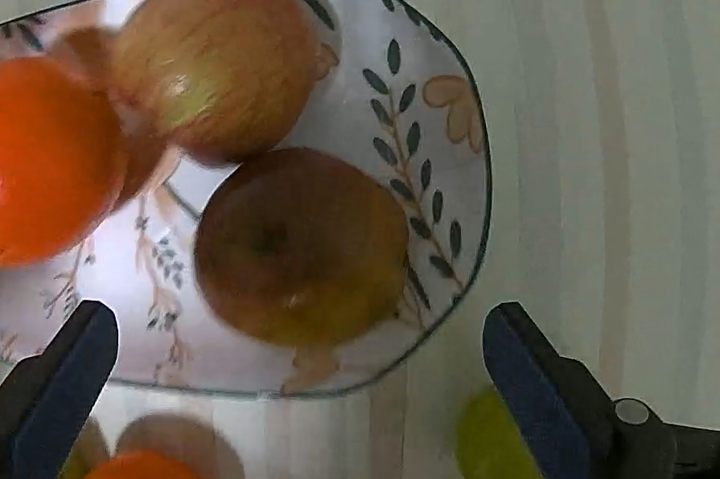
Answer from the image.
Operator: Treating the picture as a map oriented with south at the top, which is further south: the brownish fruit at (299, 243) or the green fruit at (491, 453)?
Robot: The brownish fruit.
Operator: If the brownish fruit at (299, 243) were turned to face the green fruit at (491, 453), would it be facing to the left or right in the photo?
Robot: Right.
